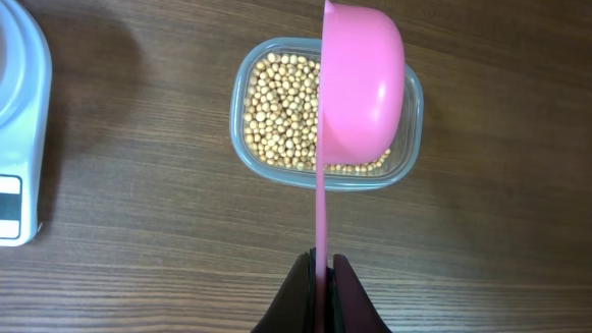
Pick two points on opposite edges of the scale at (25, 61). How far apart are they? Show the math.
Actual span ~ 19.5 cm
Opposite edges: (25, 10), (25, 241)
Span in pixels = 241 - 10 = 231 px
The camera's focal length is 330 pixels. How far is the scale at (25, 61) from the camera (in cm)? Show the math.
Depth = focal length * actual span / span in pixels = 330 * 19.5 / 231 = 27.9 cm
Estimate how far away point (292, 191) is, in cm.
34.0
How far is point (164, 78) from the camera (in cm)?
31.5
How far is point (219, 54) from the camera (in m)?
0.325
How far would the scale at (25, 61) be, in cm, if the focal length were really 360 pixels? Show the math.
Depth = focal length * actual span / span in pixels = 360 * 19.5 / 231 = 30.4 cm
